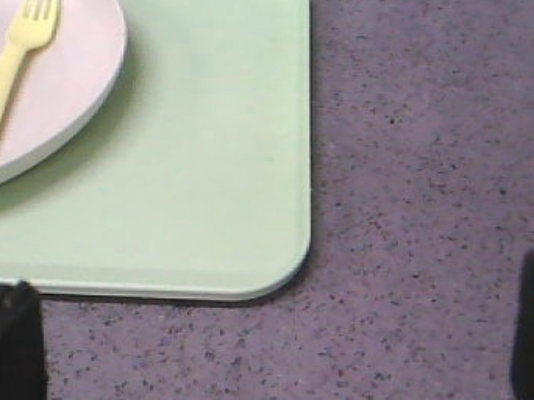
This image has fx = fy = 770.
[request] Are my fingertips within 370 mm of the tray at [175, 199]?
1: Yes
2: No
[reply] 1: Yes
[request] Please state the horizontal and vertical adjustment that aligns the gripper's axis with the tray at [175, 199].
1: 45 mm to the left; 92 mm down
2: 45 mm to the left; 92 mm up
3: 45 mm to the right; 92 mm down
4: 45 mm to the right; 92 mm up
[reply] 1: 45 mm to the left; 92 mm down
